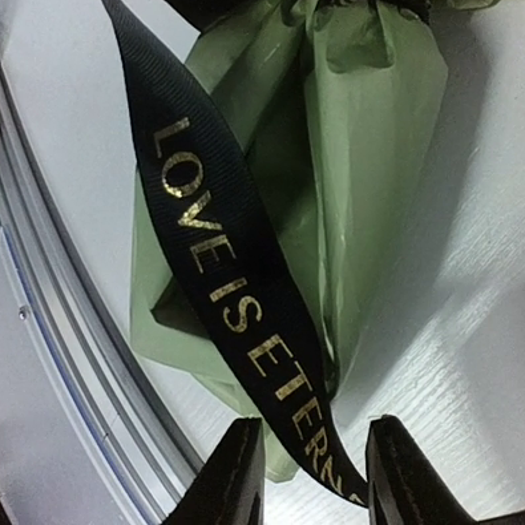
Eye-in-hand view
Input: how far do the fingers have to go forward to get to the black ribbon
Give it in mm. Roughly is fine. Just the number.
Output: 14
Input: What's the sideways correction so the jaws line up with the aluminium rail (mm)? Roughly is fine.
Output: 191 to the left
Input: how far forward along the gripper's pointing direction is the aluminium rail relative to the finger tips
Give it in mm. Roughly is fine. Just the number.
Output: 166
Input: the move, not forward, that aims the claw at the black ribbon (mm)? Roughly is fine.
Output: 22 to the left and 35 up
